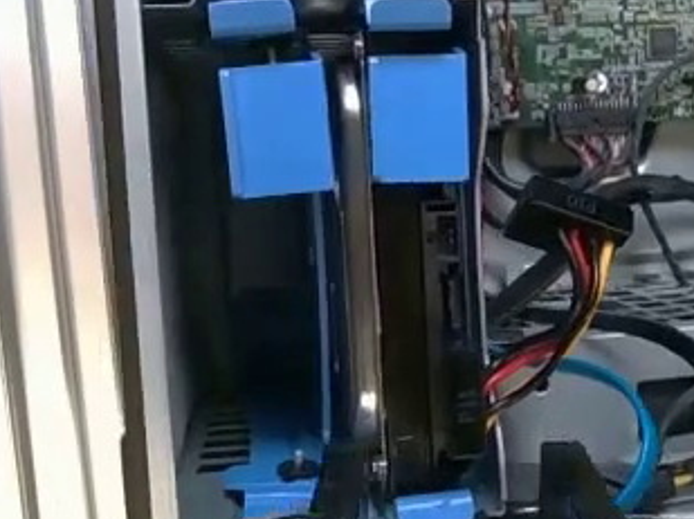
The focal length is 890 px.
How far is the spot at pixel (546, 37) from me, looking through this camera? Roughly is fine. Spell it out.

Three hundred nineteen millimetres.

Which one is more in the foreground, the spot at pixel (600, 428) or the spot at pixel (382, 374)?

The spot at pixel (382, 374).

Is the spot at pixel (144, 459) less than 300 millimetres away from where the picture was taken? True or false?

True.

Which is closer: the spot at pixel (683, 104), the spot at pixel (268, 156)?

The spot at pixel (268, 156).

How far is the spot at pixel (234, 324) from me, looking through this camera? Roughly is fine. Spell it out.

Three hundred twenty-seven millimetres.

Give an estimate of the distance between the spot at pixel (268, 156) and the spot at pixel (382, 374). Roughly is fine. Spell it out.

Fifty-two millimetres.

